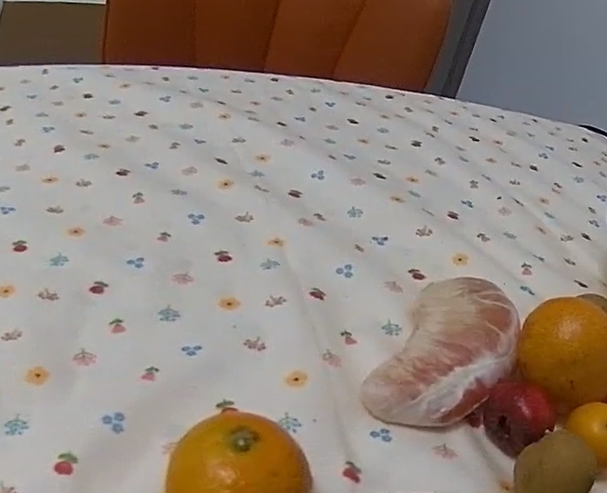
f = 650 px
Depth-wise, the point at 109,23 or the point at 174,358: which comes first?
The point at 174,358.
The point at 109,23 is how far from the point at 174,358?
About 74.2 cm.
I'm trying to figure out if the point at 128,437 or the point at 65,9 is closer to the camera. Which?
The point at 128,437.
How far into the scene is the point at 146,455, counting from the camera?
About 18.4 cm.
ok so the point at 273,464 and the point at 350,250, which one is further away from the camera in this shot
The point at 350,250.
